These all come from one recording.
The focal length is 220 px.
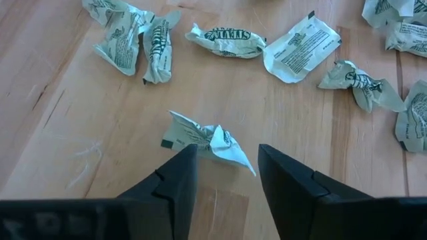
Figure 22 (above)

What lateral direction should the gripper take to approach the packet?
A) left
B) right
B) right
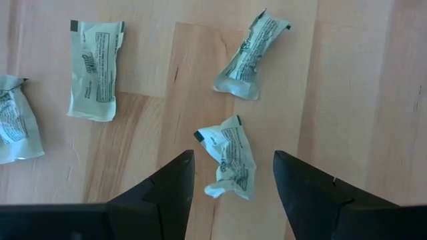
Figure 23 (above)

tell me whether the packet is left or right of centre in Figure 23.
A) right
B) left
B) left
